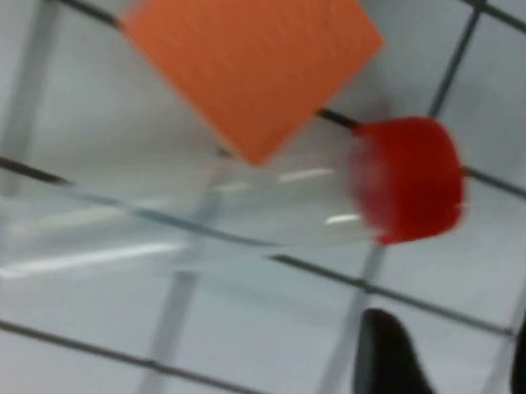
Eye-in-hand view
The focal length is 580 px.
1. Let's figure out how wide the smooth red plastic cap at pixel (407, 177) is.
2.9 centimeters
2. Distance from the tube at pixel (209, 211) to the smooth red plastic cap at pixel (407, 177)?
5.3 centimeters
